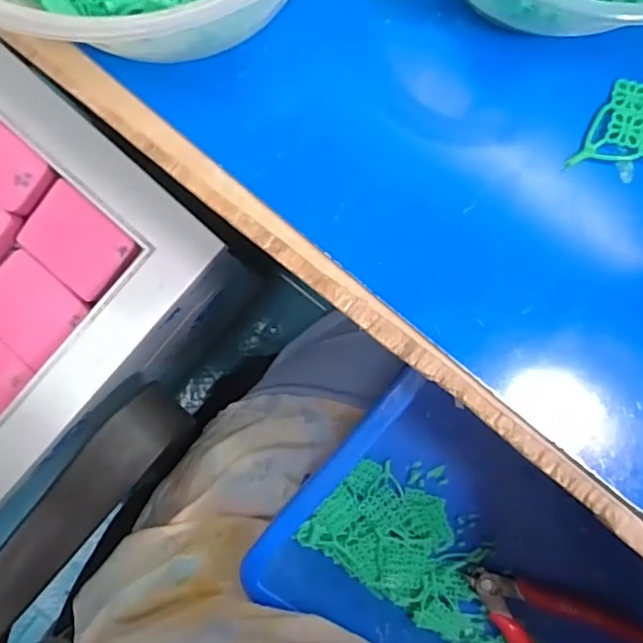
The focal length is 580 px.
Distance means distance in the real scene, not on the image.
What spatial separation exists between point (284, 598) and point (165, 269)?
0.707ft

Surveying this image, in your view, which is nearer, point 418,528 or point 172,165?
point 172,165

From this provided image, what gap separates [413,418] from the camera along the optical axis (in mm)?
374

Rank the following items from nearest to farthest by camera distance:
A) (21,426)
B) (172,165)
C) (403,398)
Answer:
(172,165)
(403,398)
(21,426)

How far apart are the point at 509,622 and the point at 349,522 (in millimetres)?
120

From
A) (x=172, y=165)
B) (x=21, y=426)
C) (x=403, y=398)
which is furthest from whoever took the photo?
(x=21, y=426)

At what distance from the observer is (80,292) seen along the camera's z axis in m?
0.400

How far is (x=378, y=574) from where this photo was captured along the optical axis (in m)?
0.381

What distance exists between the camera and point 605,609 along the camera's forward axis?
1.198 feet

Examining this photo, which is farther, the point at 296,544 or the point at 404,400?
the point at 296,544

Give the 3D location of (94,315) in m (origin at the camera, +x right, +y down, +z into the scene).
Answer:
(-0.152, -0.004, 0.382)

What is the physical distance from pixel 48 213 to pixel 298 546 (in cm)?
28.3

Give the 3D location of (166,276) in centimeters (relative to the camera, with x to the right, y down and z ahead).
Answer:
(-10.2, -2.9, 37.9)

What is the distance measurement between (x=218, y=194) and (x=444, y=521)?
10.38 inches

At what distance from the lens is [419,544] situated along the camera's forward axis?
15.19 inches

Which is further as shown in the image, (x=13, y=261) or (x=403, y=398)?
(x=13, y=261)

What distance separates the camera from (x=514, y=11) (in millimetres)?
208

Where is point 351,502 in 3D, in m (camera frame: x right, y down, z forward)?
(0.019, 0.119, 0.385)

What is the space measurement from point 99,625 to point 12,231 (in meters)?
0.275

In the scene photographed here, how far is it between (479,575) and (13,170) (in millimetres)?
412

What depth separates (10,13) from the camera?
0.152 meters

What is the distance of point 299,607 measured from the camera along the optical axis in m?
0.339

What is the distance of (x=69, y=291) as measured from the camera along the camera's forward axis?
1.315 feet
